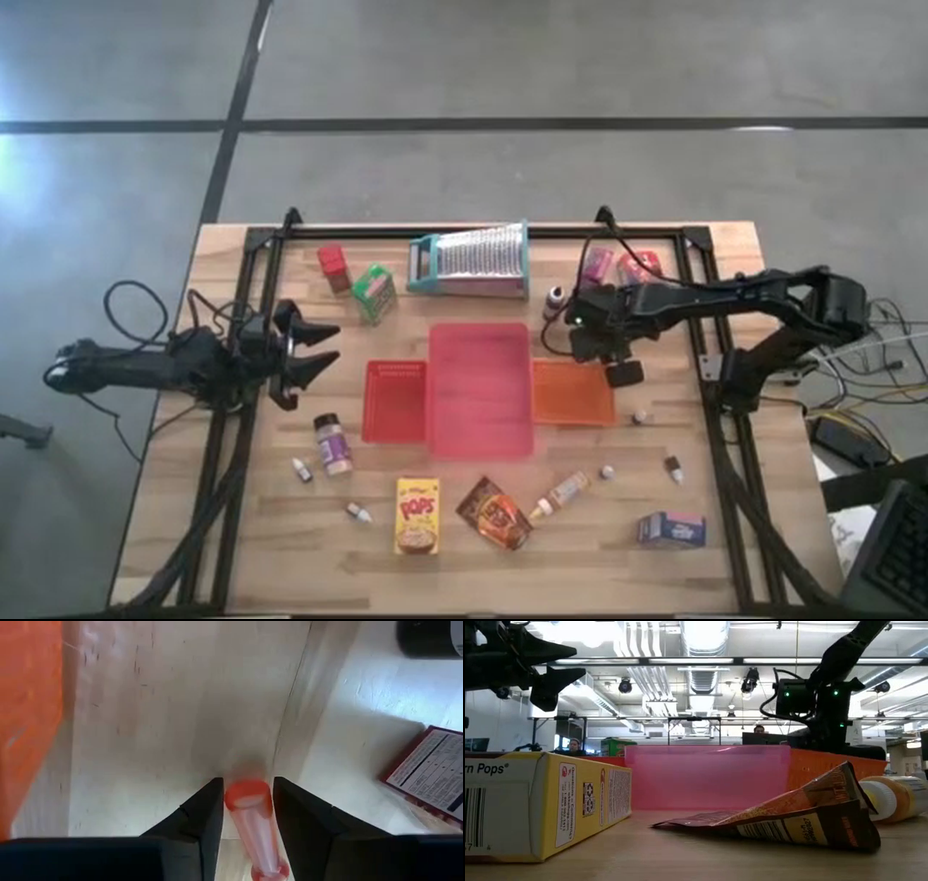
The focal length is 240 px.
Prompt: Report the depth value at the red cap located at (235, 793). Tell me briefly.
Response: The depth is 0.103 m.

Prompt: How far must I translate sideways so my jaws align with the dark bottle located at (430, 637)? Tell me briefly.
Response: Should be 0.067 m to the right.

Prompt: i need the depth for the dark bottle located at (430, 637)
Tell me briefly.
Response: I'd estimate 0.090 m.

Prompt: What vertical correction in the tool frame aligns the tool tip with the dark bottle located at (430, 637)? Tell me briefly.
Response: 0.064 m up in the wrist view.

Prompt: Please report the left/right offset of the red cap located at (235, 793) from the gripper. Tell me briefly.
Response: About 0.008 m to the left.

